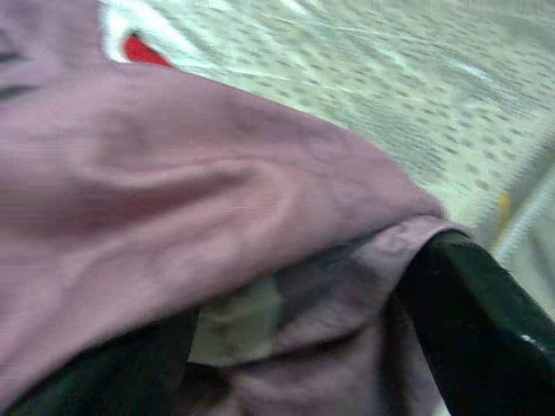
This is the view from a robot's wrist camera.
distance from camera to the spot at <277, 245>? [centimetres]
~7.1 cm.
How far is the spot at <314, 327> from where the picture was taken? [centimetres]
~8.6 cm.
In this photo, does the spot at <72, 29> lie less than 10 cm from the point the shot was taken from? Write 1 for yes and 0 for no.
0
Estimate the real-world distance between the spot at <329, 360> and the spot at <277, 245>. [centimetres]
~3.8 cm.
Where along the depth axis is the spot at <329, 360>, counting from the camera? [centimetres]
~8.8 cm.
How far apart, point to point, are the spot at <72, 29> and the spot at <419, 279>? [centimetres]
~28.2 cm.
What is the depth value of the spot at <304, 29>? [centimetres]
~32.2 cm.
